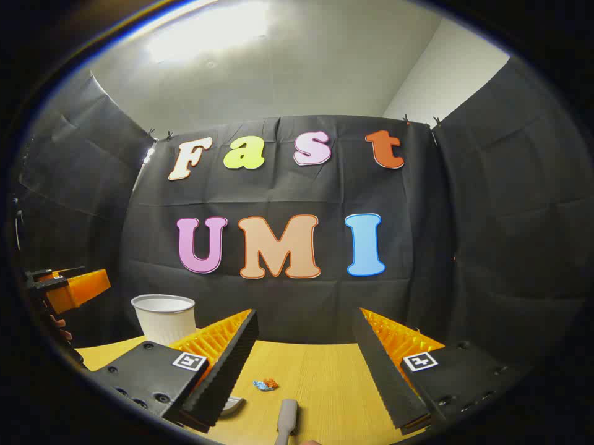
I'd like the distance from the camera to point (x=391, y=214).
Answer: about 31.6 inches
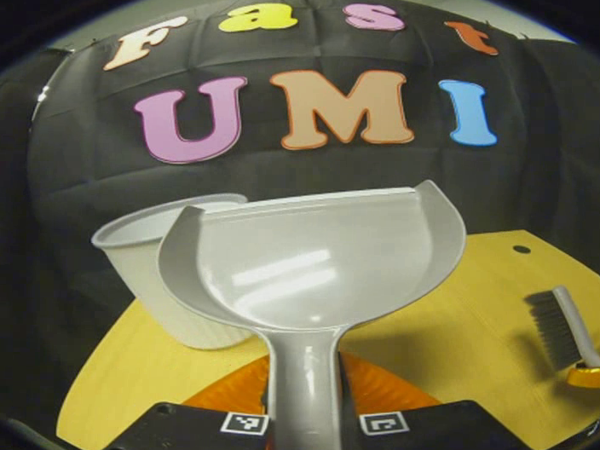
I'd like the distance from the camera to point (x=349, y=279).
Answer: about 6.9 inches
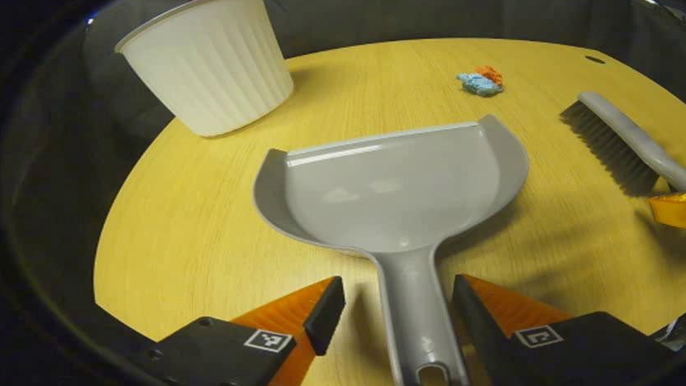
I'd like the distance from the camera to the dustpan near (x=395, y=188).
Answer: about 7.7 inches
